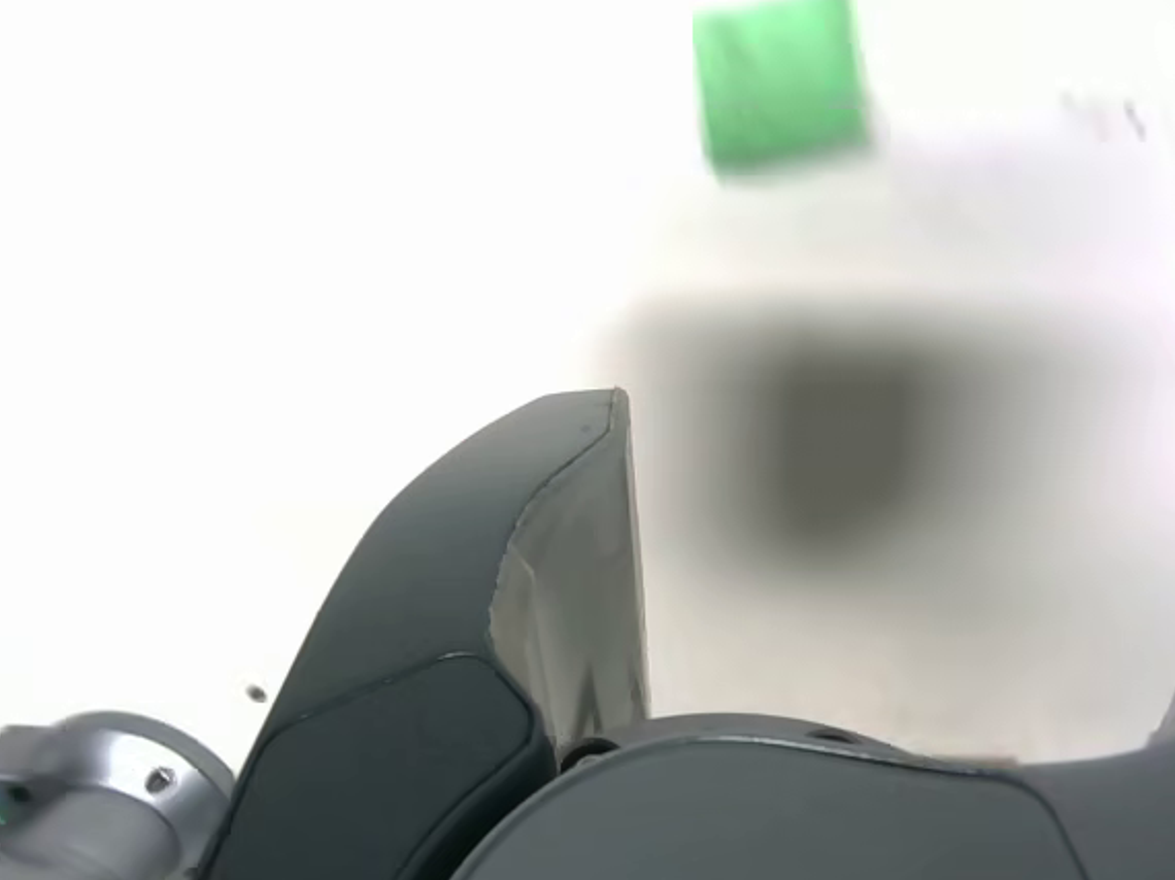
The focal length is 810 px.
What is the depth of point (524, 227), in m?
0.26
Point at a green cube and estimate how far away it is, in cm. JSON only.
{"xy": [780, 77], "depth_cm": 22.8}
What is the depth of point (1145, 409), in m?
0.26
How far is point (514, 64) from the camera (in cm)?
23.6
